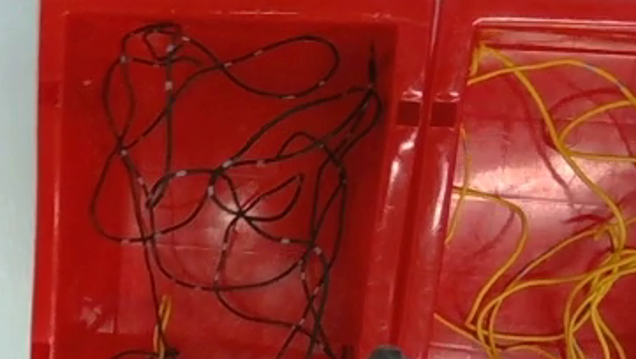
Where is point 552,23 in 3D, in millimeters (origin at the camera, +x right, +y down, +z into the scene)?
(63, -43, 241)

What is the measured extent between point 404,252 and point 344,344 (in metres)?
0.085

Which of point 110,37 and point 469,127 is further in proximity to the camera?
point 469,127

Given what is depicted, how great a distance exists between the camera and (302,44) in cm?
30.3

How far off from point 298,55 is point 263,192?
0.181ft

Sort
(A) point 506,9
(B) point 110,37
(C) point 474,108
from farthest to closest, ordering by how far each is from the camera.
(C) point 474,108 > (B) point 110,37 > (A) point 506,9

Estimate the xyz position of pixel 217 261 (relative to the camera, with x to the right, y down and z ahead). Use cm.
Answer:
(-4.3, 3.4, 31.7)

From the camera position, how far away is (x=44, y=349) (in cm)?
24.6

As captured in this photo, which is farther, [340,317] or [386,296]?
[340,317]

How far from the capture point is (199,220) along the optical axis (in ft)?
1.034

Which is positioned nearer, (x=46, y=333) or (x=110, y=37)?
(x=46, y=333)

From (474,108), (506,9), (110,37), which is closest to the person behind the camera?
(506,9)

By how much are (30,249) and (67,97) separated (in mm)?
103

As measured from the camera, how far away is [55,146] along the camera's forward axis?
0.795ft

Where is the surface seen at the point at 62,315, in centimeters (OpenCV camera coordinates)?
(-9.1, 4.7, 25.5)

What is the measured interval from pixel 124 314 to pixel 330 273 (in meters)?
0.090

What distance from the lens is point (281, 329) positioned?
1.053 ft

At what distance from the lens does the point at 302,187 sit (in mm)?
313

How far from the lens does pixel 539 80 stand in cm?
30.2

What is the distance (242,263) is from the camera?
318mm

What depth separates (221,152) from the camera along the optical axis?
31.1 centimetres

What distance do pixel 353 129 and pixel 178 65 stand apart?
0.239 ft

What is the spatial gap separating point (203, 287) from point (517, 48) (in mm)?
149
